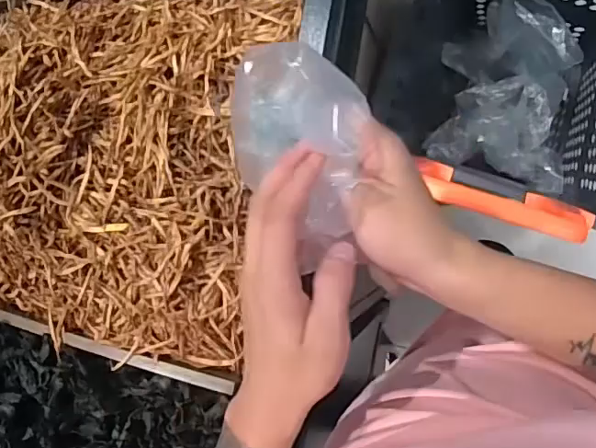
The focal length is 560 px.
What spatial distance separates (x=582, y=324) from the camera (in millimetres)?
307

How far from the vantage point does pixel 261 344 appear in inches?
12.44

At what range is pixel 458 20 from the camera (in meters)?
1.193

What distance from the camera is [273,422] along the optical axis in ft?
1.070

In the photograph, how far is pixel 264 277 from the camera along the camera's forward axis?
31.2 cm

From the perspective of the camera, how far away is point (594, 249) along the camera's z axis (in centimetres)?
128.7

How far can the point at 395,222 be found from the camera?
31.4cm

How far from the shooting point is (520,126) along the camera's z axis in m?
1.132

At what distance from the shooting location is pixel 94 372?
643 mm

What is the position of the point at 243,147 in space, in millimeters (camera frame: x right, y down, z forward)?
(-34, -48, 350)
